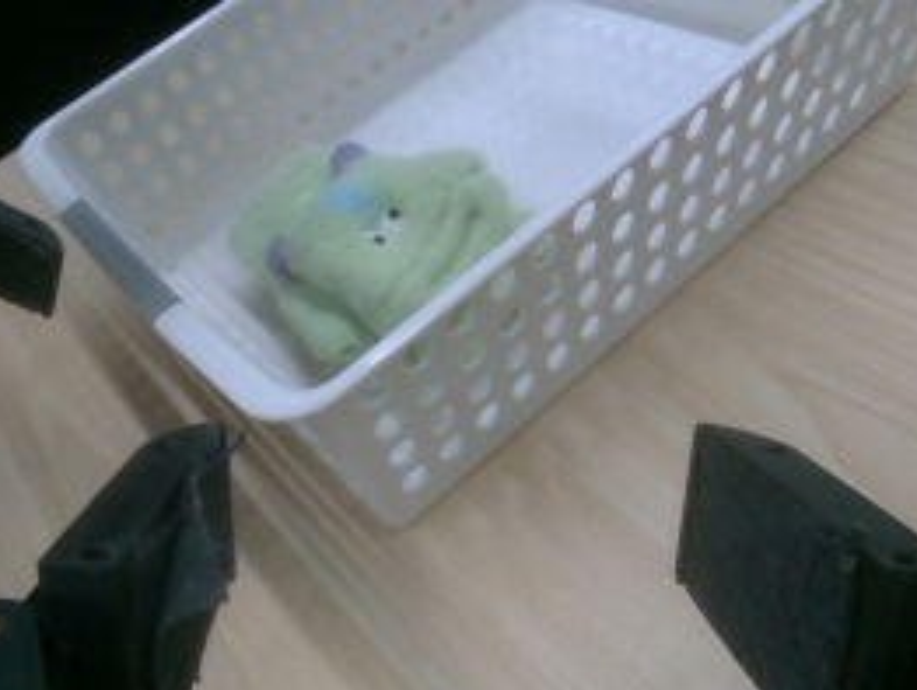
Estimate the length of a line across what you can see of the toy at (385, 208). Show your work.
Physical span ≈ 8.4 cm
Opposite edges: (274, 298), (457, 151)
Span in the image = √((457 - 274)² + (298 - 151)²) = 235 px
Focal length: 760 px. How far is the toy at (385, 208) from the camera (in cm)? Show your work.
Distance from the camera = focal length × physical span / span in the image = 760 × 8.4 / 235 = 27.2 cm
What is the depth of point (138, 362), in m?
0.33
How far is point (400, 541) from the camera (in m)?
0.24
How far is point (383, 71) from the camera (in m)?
0.37
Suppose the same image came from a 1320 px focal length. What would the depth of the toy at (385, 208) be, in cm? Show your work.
Distance from the camera = focal length × physical span / span in the image = 1320 × 8.4 / 235 = 47.2 cm
